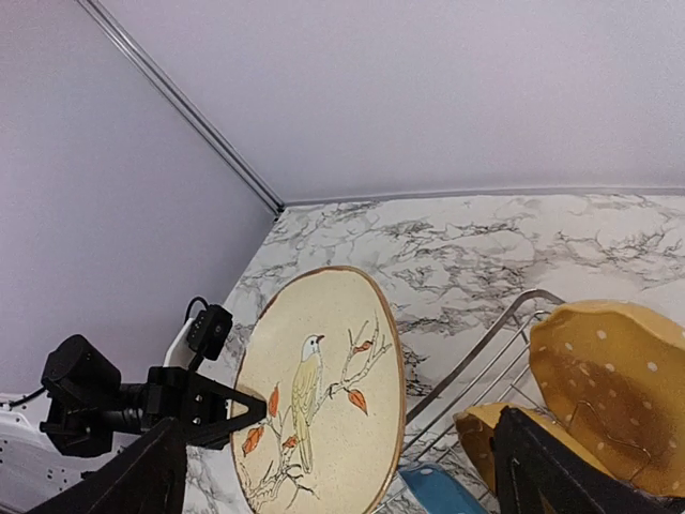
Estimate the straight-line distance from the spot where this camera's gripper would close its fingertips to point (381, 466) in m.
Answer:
0.096

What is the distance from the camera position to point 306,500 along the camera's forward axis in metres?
0.206

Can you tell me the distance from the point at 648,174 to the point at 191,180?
88.4 cm

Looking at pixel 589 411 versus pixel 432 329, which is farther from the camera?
pixel 432 329

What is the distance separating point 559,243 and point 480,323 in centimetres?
15.1

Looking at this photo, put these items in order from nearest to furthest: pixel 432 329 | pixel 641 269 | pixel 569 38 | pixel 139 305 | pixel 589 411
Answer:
pixel 589 411
pixel 569 38
pixel 641 269
pixel 432 329
pixel 139 305

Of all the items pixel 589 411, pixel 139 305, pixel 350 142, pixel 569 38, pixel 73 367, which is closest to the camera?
pixel 589 411

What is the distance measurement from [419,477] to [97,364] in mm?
294

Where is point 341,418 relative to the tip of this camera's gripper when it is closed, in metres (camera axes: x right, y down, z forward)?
(0.004, 0.051, 0.122)

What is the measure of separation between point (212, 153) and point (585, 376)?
85.7 centimetres

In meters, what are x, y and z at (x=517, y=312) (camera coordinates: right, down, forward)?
(0.220, 0.069, 0.401)

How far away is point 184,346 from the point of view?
13.24 inches

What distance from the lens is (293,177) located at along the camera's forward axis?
0.837 meters

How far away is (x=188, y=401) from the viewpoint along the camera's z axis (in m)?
0.289

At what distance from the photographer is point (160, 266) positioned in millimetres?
762

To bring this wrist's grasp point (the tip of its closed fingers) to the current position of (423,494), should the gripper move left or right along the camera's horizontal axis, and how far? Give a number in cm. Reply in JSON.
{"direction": "right", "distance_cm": 5.0}

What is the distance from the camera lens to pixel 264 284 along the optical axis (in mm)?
749

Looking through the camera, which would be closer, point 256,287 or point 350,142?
point 350,142

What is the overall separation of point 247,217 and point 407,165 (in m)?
0.468

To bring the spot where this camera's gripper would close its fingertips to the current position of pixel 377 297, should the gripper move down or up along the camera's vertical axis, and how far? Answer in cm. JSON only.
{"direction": "up", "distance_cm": 2.7}

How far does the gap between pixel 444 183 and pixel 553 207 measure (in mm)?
205

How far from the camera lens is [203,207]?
838 mm

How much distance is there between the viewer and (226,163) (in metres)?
0.874

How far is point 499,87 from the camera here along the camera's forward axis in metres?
0.408

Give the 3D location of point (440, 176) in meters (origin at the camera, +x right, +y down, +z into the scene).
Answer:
(0.183, -0.133, 0.603)

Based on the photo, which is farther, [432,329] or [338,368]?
[432,329]

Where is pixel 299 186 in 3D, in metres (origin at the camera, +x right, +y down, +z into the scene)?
(-0.081, -0.159, 0.860)
